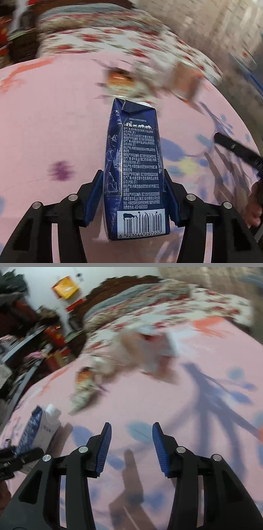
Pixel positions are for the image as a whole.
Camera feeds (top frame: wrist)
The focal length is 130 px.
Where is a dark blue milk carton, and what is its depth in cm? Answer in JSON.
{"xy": [136, 169], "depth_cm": 9.4}
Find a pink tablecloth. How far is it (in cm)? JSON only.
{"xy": [30, 126], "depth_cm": 14.8}
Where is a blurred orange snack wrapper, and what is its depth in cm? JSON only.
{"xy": [119, 78], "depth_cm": 22.9}
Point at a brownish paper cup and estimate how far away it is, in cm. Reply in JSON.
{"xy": [186, 84], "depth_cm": 26.3}
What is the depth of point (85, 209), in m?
0.066
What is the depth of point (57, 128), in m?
0.160
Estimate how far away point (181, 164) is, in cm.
18.5
